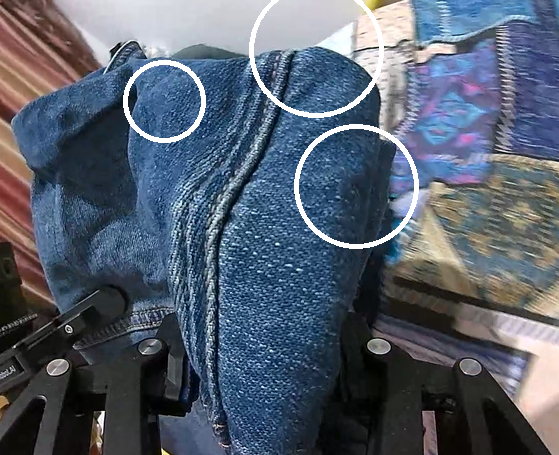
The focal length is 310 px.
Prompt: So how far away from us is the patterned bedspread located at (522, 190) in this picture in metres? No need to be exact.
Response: Roughly 0.21 m.

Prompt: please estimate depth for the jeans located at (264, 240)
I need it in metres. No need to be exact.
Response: Roughly 0.07 m.

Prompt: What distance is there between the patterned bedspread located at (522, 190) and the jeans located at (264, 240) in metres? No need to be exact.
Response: Roughly 0.26 m.

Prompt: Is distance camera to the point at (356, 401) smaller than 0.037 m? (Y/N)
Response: N.

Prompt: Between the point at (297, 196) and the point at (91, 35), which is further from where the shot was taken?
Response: The point at (91, 35).

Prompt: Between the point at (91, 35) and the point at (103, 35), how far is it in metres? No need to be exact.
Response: Roughly 0.11 m.

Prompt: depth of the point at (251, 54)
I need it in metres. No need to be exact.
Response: Roughly 1.52 m.

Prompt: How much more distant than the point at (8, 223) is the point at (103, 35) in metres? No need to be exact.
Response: Roughly 0.42 m.

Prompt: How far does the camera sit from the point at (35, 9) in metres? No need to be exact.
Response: Roughly 1.17 m.

